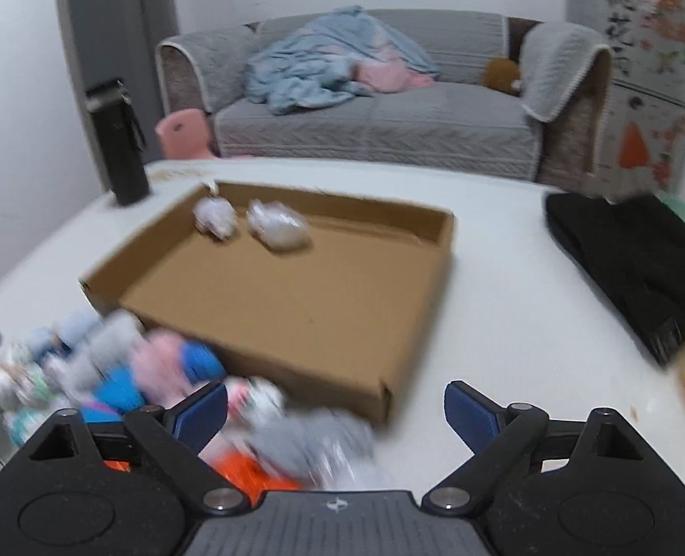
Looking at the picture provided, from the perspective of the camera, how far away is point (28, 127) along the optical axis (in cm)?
99.5

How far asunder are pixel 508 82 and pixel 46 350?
1.64 m

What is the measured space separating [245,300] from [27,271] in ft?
1.40

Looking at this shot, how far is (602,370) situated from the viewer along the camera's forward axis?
0.26 metres

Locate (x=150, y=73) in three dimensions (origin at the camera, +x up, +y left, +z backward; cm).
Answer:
(118.8, 108.8, -177.1)

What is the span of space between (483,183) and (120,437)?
56.1 centimetres

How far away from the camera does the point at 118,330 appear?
26.5cm

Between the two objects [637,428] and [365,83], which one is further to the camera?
[365,83]

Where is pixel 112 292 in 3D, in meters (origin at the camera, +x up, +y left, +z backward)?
(-0.013, 0.249, -0.362)

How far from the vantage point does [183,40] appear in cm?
119.6

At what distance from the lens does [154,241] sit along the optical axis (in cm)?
41.4

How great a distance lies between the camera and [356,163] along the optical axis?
61.2 centimetres

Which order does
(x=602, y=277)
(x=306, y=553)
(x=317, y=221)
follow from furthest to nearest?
1. (x=317, y=221)
2. (x=602, y=277)
3. (x=306, y=553)

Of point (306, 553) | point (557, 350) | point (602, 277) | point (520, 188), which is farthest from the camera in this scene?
point (520, 188)

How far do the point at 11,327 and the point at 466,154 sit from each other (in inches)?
48.87

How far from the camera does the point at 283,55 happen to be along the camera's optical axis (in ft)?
4.52

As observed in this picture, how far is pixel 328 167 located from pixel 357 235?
0.23 meters

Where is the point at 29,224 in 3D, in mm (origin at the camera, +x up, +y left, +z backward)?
(223, 1188, -1089)

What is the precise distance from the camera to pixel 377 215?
41.5 centimetres

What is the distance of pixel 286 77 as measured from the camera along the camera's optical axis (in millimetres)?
1293

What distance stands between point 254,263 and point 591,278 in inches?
14.44

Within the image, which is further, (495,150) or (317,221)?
(495,150)

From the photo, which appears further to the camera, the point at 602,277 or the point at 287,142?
the point at 287,142
